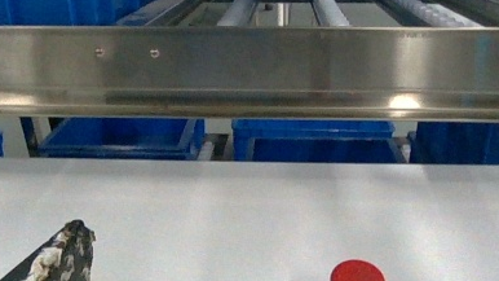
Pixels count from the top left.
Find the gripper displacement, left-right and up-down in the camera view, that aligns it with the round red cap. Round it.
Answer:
right 2 inches, down 8 inches
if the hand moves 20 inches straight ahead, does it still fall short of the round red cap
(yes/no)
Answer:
no
